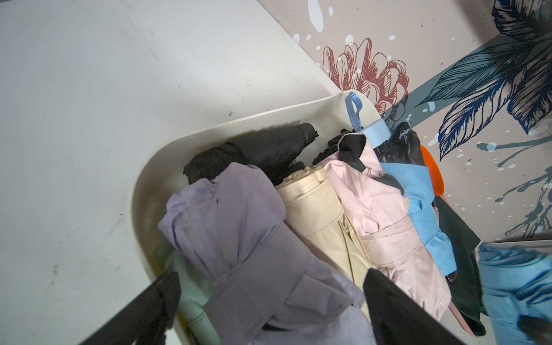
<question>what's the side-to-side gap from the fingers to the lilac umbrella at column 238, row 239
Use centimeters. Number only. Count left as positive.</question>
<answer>1.9</answer>
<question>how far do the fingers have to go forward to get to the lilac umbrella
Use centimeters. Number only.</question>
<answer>1.8</answer>
